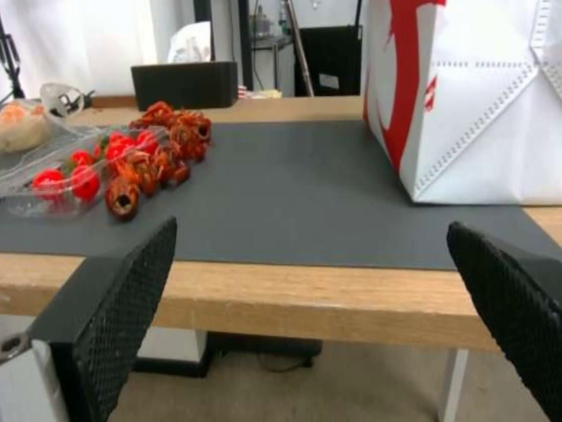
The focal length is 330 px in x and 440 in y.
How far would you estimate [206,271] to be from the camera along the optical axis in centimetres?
26.0

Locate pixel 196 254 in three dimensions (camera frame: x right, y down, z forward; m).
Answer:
(-0.071, 0.027, 0.278)

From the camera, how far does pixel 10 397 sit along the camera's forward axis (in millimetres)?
61

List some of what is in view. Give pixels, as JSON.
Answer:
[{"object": "small knotted clear bag", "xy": [18, 124]}]

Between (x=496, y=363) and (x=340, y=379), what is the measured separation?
586 millimetres

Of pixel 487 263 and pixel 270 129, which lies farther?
pixel 270 129

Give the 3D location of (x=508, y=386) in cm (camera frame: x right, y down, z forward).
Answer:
(80.0, 46.2, 113.8)

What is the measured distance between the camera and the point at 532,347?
0.267 ft

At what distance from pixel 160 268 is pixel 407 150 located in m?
0.279

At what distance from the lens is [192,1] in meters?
1.031

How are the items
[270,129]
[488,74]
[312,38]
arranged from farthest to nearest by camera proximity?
1. [312,38]
2. [270,129]
3. [488,74]

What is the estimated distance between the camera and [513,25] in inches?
10.67

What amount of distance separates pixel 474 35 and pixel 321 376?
1.093 metres

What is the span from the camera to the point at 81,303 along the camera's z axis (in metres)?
0.078

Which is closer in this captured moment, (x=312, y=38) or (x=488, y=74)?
(x=488, y=74)

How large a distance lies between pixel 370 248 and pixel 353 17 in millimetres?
2786

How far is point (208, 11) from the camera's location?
0.945 meters

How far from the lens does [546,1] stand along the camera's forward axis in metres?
0.266
